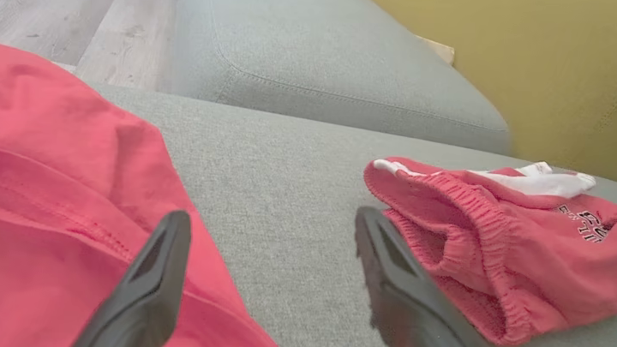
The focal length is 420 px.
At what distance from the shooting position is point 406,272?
8.5cm

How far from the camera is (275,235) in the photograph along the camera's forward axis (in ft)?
0.796

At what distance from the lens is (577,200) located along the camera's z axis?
0.334m

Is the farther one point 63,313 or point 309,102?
point 309,102

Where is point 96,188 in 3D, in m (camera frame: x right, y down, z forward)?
(-0.091, 0.006, 0.172)

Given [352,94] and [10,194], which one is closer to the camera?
[10,194]

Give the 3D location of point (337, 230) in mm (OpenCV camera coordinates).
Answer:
(18, 36, 266)

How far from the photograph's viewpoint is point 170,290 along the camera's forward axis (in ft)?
0.263

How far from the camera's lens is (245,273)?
210mm

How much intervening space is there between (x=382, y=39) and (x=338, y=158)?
530mm

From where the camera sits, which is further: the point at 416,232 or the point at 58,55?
the point at 58,55

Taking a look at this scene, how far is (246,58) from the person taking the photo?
593 millimetres

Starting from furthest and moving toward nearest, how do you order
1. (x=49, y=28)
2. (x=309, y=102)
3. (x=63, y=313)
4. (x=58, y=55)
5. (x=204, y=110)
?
(x=49, y=28), (x=58, y=55), (x=309, y=102), (x=204, y=110), (x=63, y=313)

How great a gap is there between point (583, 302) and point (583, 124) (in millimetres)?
577

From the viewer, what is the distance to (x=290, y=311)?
20.2cm

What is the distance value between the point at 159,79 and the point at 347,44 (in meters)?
0.670

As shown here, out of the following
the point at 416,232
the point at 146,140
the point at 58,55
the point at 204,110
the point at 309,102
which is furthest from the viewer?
the point at 58,55

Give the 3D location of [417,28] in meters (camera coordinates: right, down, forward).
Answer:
(0.295, -0.396, 1.184)

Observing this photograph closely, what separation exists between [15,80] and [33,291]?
0.368ft

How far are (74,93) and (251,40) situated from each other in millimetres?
455

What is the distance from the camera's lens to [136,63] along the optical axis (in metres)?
1.197

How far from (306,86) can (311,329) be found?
1.476 ft

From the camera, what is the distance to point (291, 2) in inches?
32.27
